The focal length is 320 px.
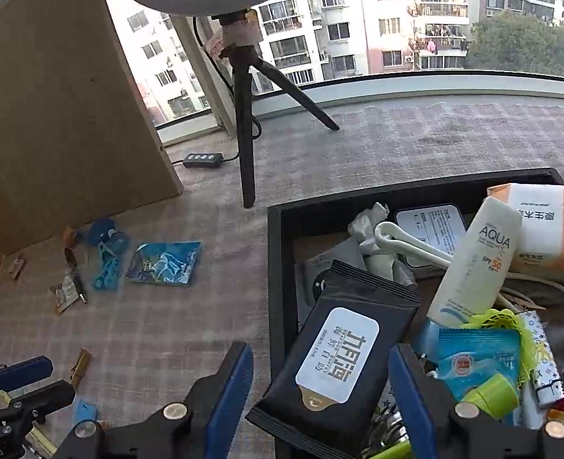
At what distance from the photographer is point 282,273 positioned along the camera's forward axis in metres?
0.272

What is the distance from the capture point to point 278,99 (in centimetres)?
50.1

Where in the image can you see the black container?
[279,252]

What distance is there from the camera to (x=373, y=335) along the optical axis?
21.8cm

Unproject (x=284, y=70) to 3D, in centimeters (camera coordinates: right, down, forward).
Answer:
(-0.2, -25.9, 48.0)

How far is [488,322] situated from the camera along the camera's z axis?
18.7cm

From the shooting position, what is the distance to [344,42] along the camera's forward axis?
43.3cm

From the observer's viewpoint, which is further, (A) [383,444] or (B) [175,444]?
(A) [383,444]

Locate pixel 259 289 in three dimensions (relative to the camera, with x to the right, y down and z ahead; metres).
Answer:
(-0.024, 0.061, 0.324)

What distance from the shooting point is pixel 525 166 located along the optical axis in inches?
12.73

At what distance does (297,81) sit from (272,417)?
479mm

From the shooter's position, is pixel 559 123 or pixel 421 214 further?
pixel 559 123

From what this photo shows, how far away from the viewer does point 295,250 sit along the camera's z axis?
334 mm

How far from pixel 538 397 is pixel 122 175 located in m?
0.538

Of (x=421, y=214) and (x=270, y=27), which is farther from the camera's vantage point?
(x=270, y=27)

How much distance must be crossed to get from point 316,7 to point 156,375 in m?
0.520

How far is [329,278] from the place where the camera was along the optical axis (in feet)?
0.853

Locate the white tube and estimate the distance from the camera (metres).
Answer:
(473,265), 0.213 metres

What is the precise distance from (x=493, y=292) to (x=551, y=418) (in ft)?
0.365
